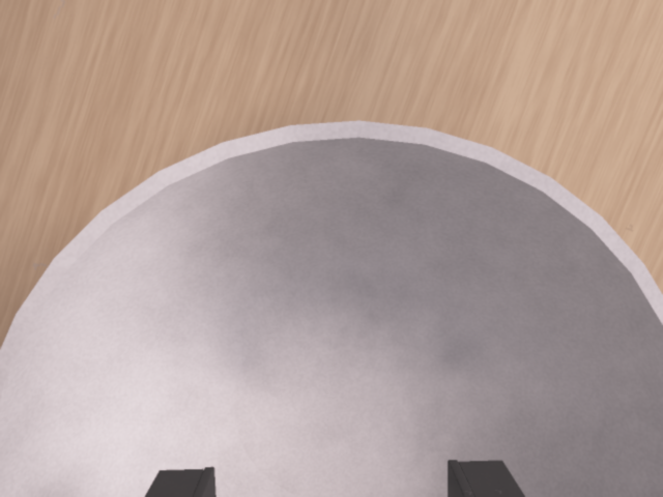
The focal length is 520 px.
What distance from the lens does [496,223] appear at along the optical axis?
0.116m

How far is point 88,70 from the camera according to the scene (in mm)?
137

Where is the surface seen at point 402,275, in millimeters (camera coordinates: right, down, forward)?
(19, 7, 140)

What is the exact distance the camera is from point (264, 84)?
14.0 cm

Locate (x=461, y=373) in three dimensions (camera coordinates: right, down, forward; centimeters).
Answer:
(3.7, 3.5, 14.6)

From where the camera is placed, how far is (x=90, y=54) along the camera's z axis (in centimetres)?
13.7

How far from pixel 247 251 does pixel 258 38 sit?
0.058m

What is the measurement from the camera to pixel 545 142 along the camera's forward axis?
145 mm

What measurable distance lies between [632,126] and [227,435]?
0.144 meters

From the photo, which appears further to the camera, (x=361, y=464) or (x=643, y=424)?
(x=361, y=464)

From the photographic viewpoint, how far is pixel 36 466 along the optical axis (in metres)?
0.110

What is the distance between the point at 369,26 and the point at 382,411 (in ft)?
0.351

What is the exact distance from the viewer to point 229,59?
0.139m

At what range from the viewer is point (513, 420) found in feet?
0.464

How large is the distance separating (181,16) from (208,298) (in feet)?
0.247

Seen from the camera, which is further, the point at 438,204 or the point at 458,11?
the point at 458,11
